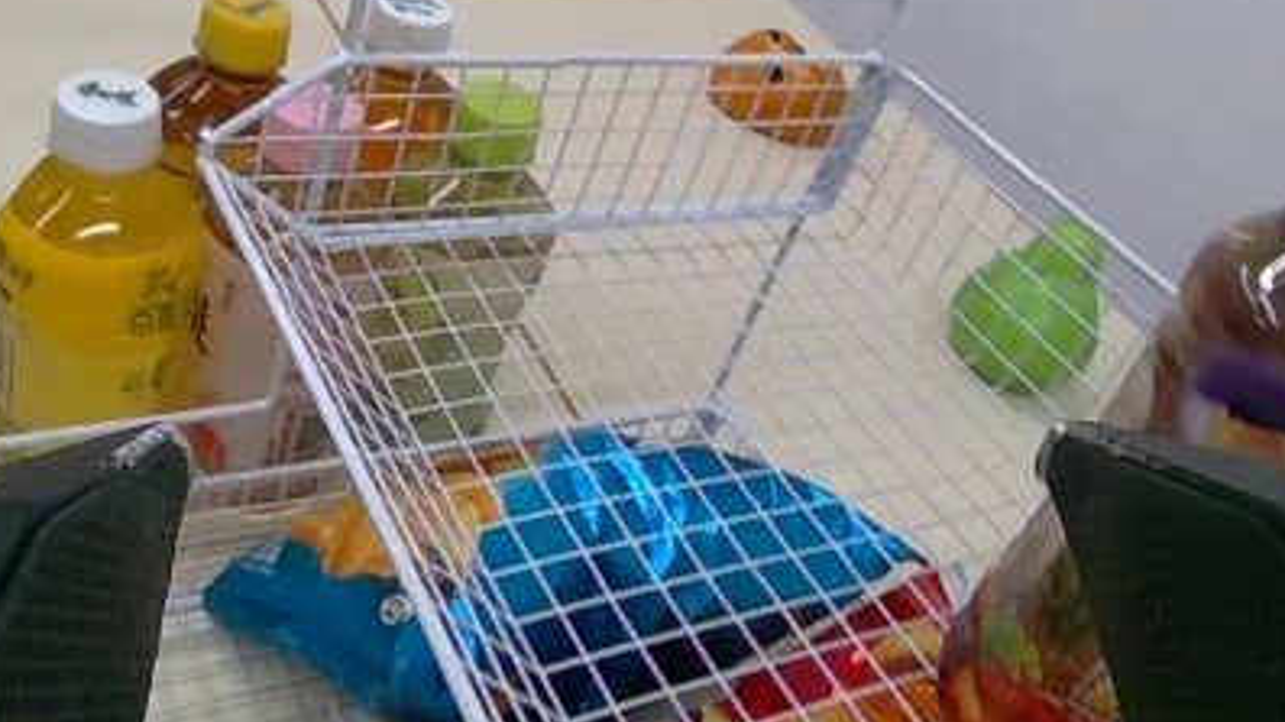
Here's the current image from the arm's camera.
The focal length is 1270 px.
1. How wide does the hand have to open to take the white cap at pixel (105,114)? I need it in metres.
0.028 m.
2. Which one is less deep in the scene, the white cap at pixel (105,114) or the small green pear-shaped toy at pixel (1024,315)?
The white cap.
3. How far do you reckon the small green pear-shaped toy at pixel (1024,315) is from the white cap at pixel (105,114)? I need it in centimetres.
40.3 cm.
